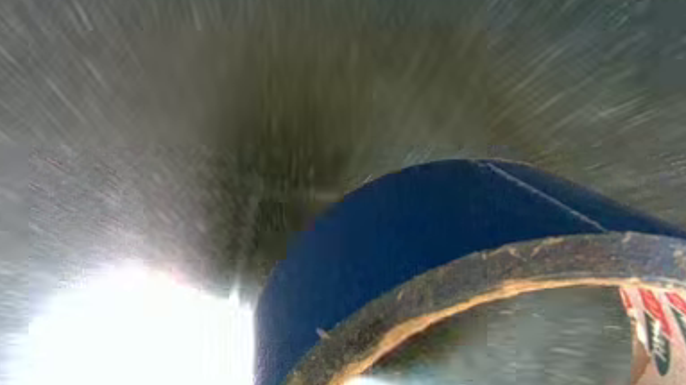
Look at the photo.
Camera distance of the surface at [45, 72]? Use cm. 15.6 centimetres
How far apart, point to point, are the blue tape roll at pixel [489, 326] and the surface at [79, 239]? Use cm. 12.3 centimetres
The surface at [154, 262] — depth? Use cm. 16.4 centimetres
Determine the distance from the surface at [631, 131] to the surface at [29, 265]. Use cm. 17.6 centimetres
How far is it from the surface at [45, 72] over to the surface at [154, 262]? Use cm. 6.1 centimetres
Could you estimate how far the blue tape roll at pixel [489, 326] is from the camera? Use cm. 17.9 centimetres
